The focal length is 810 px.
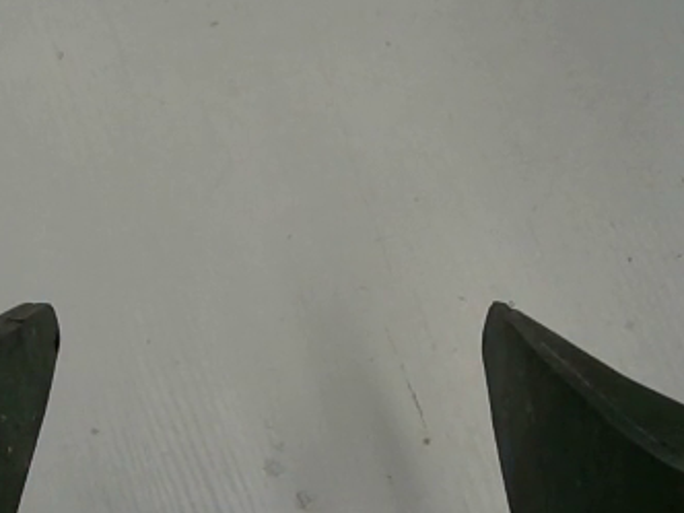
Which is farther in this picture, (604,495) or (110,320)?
(110,320)

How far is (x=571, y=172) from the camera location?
0.306 metres

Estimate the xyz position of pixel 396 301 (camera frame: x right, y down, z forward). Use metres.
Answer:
(0.020, 0.016, 0.300)

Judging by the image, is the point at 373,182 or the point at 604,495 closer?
the point at 604,495

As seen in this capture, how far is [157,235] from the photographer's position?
12.23 inches

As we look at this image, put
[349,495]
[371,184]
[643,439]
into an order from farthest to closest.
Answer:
1. [371,184]
2. [349,495]
3. [643,439]

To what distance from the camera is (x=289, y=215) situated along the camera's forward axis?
0.309 metres

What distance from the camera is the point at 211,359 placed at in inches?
11.77

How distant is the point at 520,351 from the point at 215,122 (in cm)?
21.6

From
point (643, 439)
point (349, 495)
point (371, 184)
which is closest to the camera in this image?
point (643, 439)

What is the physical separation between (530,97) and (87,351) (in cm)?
19.5

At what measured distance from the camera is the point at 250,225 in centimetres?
30.9

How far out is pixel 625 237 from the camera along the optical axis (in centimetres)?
30.0

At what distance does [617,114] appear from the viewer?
31.0 cm

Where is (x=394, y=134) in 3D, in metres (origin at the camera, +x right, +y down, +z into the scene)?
(0.020, -0.047, 0.313)

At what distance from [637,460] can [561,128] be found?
9.46 inches

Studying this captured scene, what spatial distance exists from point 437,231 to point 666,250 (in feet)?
0.270

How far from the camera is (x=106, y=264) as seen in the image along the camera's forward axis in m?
0.309

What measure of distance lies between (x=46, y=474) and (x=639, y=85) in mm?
267

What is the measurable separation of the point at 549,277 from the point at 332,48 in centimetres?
12.3

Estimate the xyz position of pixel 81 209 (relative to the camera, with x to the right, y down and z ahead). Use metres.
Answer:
(-0.103, -0.019, 0.315)

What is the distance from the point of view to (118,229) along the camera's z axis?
1.023 feet
